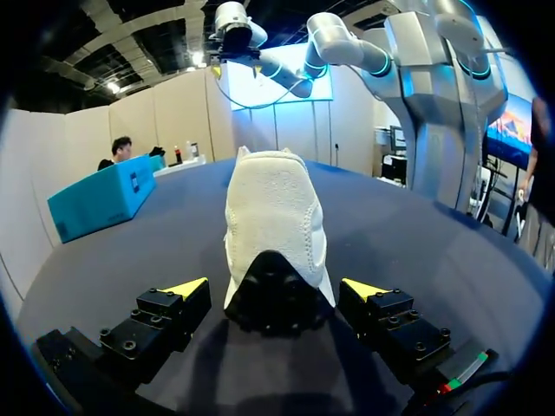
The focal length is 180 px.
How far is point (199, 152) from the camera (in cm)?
206.1
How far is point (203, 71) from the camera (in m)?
1.639
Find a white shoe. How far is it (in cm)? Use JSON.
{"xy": [272, 207], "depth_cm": 8.8}
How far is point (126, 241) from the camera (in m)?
0.256
